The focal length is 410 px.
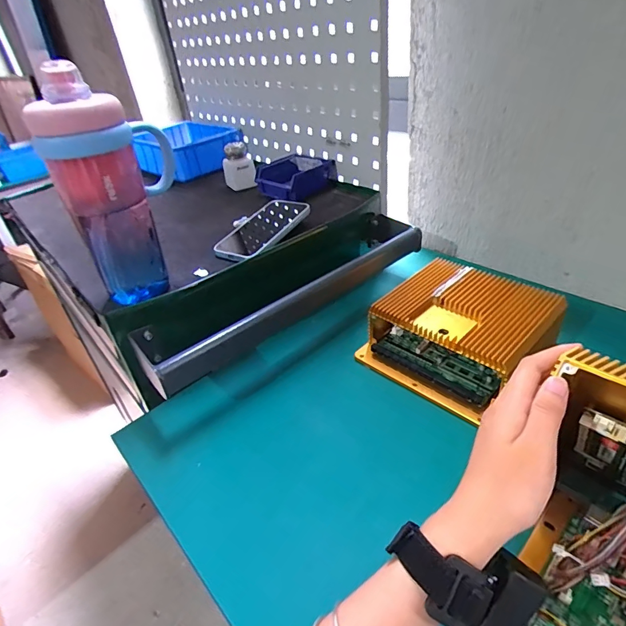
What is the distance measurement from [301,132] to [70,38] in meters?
1.15

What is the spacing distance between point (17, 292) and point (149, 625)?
5.788 feet

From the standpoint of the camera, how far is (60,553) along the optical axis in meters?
1.12

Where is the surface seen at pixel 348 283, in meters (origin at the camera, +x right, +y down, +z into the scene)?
(0.052, -0.043, 0.603)

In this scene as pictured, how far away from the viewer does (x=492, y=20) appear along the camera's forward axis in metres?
0.52

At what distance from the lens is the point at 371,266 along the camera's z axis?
619 mm

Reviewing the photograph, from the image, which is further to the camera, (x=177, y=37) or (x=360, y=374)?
(x=177, y=37)

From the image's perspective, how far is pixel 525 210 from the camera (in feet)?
2.02

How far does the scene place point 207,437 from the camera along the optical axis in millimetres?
481

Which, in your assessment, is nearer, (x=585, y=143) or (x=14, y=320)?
(x=585, y=143)

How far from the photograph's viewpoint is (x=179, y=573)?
1035mm

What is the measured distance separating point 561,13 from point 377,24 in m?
0.22

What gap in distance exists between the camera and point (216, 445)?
47.7cm

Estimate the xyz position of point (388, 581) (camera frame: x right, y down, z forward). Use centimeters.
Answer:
(4.6, 16.4, 25.4)

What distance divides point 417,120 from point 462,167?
106 millimetres

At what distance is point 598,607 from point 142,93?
154.4 cm

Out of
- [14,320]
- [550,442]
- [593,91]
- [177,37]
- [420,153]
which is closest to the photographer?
[550,442]

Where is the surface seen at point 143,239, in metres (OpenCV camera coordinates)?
(-0.187, -0.081, 0.459)

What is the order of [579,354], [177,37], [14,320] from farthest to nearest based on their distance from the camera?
[14,320], [177,37], [579,354]

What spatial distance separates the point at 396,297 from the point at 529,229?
259mm

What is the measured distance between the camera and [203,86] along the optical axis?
2.998 ft

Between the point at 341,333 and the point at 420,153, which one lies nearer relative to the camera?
the point at 341,333

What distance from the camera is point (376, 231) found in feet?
2.27
